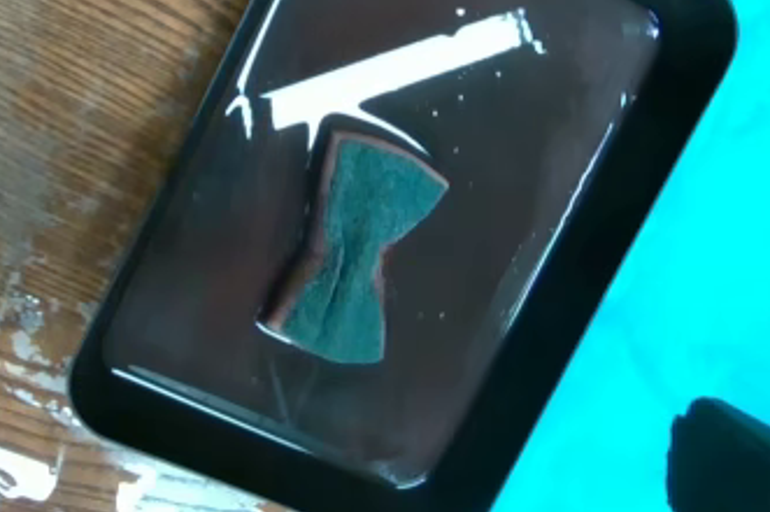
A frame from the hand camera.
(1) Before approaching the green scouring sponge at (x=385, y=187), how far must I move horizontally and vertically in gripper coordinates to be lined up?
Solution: 3.1 centimetres right, then 7.1 centimetres down
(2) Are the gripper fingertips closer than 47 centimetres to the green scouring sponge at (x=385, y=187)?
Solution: yes
